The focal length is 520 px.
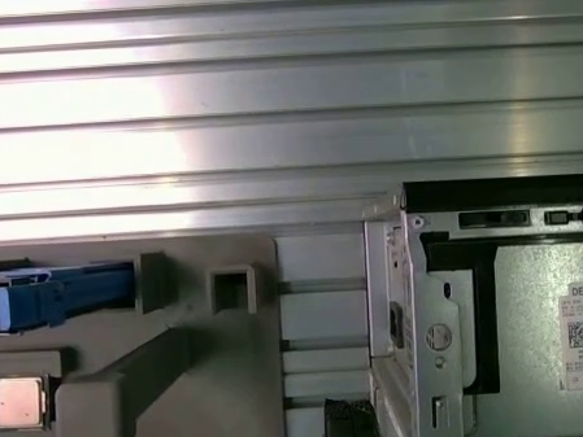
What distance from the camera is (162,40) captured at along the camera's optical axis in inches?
14.50

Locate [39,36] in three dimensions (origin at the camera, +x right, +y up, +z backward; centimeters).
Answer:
(-17.9, 12.9, -37.3)

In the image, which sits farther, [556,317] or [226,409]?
[226,409]

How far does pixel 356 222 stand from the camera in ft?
1.17

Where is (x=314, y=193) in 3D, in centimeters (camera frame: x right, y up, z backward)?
(1.7, 1.7, -35.9)

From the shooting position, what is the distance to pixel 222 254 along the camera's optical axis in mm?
356

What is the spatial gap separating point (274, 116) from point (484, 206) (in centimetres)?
20.6

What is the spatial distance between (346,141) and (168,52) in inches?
5.55

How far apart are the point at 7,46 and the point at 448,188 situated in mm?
340

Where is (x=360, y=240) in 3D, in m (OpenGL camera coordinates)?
(0.048, -0.015, -0.355)

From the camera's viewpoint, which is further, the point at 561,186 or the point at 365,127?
the point at 365,127

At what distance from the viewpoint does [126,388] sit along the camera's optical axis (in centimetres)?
22.4

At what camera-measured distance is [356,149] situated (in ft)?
1.18

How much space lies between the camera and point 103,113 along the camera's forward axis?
14.52 inches

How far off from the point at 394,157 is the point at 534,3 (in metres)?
0.15

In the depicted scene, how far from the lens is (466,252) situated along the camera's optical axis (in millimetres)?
185

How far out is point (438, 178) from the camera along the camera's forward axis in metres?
0.35

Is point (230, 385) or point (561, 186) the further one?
point (230, 385)

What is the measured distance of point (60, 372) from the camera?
34.5 cm

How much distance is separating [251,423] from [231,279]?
0.10 meters

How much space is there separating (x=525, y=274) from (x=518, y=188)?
0.03 metres
